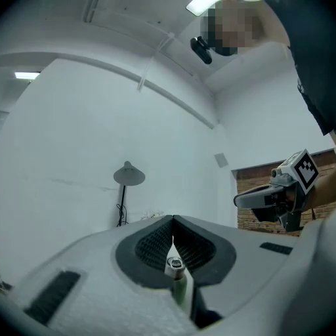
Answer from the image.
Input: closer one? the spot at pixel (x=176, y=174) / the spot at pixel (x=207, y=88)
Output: spot at pixel (x=176, y=174)
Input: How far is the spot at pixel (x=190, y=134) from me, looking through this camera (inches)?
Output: 43.8
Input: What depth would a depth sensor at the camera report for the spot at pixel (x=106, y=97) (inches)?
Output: 24.4
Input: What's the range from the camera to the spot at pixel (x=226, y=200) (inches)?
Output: 47.2
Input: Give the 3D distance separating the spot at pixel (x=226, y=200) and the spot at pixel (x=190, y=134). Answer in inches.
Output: 39.7
